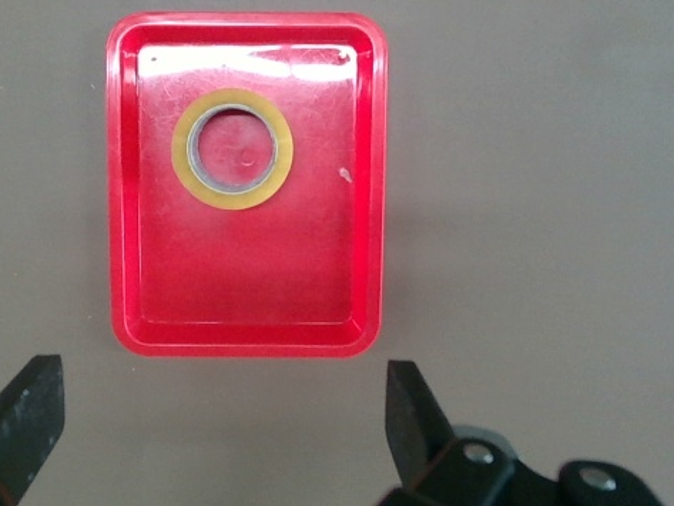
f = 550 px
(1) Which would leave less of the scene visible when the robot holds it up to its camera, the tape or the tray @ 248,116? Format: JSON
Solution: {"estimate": "the tray"}
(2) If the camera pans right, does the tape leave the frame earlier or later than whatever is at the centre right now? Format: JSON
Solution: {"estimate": "earlier"}
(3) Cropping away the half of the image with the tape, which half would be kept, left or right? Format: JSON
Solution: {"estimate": "right"}
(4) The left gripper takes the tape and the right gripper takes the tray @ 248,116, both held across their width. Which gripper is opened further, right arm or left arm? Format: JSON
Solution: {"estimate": "right arm"}
